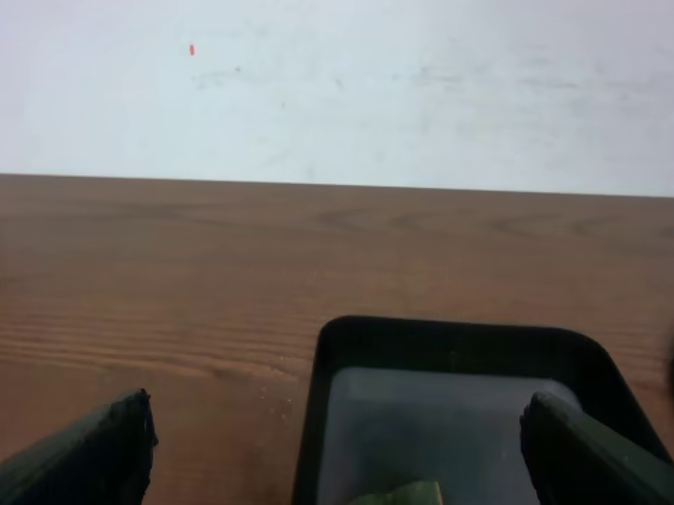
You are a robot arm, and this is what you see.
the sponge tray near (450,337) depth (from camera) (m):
0.311
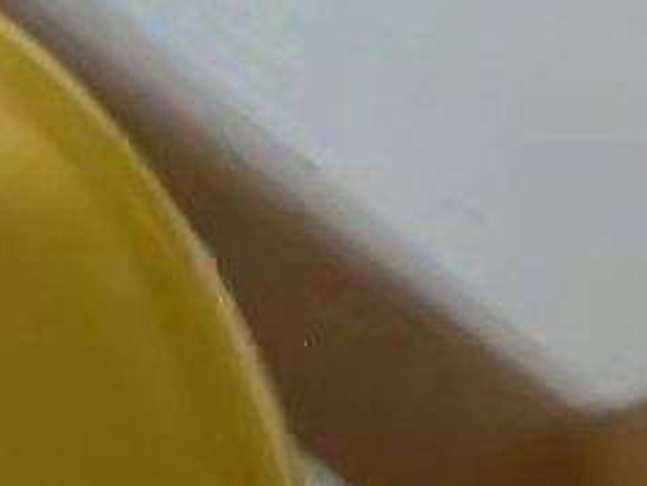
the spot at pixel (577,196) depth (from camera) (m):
0.613
